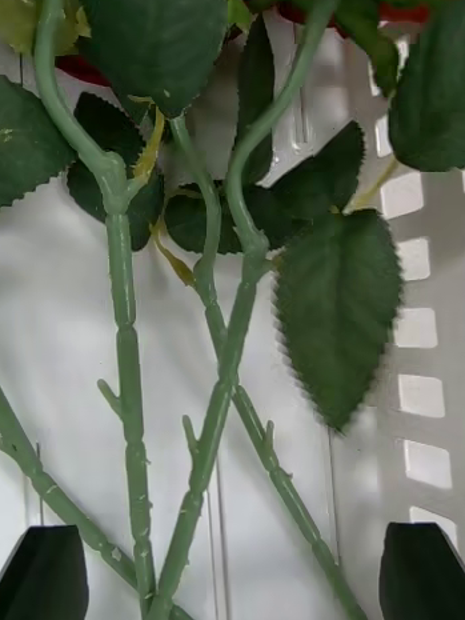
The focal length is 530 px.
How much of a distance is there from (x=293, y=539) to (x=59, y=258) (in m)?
0.14

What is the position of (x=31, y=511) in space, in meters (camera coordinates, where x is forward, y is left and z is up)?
(0.173, 0.066, -0.066)

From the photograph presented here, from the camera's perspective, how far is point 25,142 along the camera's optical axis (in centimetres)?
11.2

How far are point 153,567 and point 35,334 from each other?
0.294 feet

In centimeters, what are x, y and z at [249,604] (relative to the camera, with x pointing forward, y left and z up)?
(19.7, -0.6, -10.8)

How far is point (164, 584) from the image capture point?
173 millimetres

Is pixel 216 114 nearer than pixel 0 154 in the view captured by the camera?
No

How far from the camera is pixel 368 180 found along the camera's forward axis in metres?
0.21

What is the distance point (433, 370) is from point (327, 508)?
0.230 ft

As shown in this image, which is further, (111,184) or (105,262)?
(105,262)

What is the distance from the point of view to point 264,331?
0.676 feet

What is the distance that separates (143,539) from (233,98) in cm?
16.8

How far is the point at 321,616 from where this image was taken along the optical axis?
0.673ft

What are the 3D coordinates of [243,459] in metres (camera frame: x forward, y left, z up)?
(0.199, -0.004, -0.055)

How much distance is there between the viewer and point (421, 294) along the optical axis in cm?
19.1

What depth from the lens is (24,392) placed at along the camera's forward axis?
0.563 ft

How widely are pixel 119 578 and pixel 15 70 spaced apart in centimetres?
18.1

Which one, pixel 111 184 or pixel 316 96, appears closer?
pixel 111 184

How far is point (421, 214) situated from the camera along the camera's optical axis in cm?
18.8

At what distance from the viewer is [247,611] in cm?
19.7

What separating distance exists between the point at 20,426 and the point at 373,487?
13.8 centimetres
